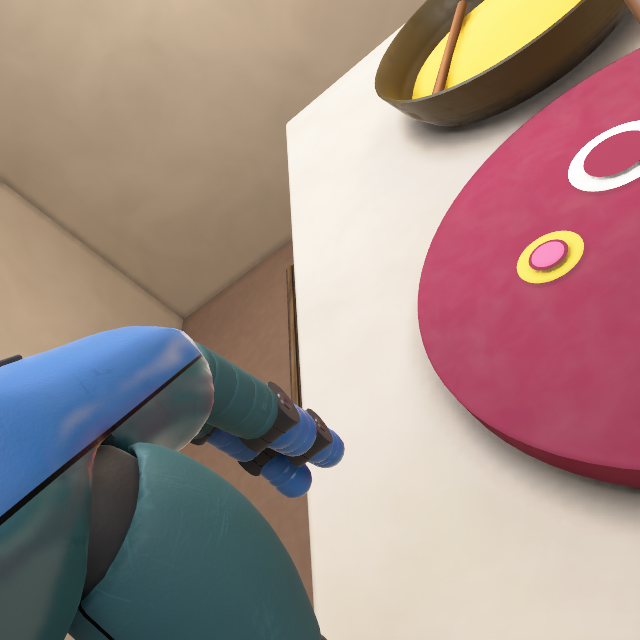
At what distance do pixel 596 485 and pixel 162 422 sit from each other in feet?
1.601

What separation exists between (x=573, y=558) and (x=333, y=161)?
3.263ft

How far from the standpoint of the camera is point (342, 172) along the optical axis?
1.212m

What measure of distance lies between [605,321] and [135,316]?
257.7 centimetres

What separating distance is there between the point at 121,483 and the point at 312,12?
2460mm

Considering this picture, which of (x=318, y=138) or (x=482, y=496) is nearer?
(x=482, y=496)

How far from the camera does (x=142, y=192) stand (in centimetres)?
264.6

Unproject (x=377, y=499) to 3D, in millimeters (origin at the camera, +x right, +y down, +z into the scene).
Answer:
(64, 200, 636)

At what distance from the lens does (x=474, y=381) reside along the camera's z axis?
1.932ft

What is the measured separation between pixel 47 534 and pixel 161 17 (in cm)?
250.5

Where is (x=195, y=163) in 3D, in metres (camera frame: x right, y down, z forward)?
(-0.562, -0.707, 2.574)

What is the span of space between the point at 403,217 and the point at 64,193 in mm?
2168

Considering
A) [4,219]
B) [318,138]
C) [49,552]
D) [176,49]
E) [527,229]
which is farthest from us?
[4,219]

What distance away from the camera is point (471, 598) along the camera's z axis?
19.84 inches

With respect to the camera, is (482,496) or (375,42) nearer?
(482,496)

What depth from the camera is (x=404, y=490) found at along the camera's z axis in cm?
62.0

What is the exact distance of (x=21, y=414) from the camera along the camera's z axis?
7.2 cm

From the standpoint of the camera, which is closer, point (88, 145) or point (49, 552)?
point (49, 552)

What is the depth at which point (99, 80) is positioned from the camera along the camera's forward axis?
7.619ft

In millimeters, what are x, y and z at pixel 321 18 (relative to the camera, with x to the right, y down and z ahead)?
(6, -1180, 2232)

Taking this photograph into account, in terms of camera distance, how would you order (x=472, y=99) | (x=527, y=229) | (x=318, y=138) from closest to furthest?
(x=527, y=229), (x=472, y=99), (x=318, y=138)

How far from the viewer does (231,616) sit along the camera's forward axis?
0.262 feet

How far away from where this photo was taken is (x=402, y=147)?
1102 mm
